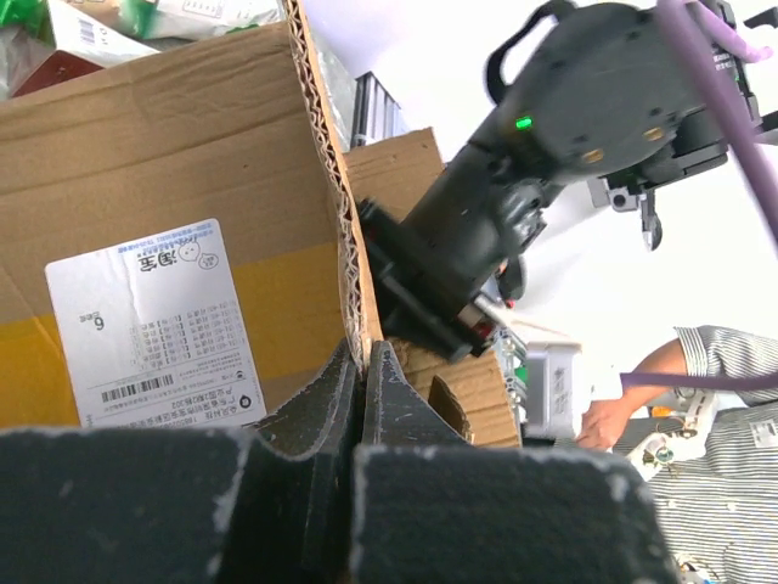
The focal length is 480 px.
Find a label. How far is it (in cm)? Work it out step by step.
Location: (150, 321)
Edge pixels: (67, 362), (241, 318)
Size in the image = sqrt((241 - 67)^2 + (362 - 318)^2) = 179 px
Actual size ≈ 7.9 cm
Distance from the camera = focal length * actual size / size in the image = 480 * 7.9 / 179 = 21.2 cm
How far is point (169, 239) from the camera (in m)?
0.210
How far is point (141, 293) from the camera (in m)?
0.209
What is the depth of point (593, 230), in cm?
116.3
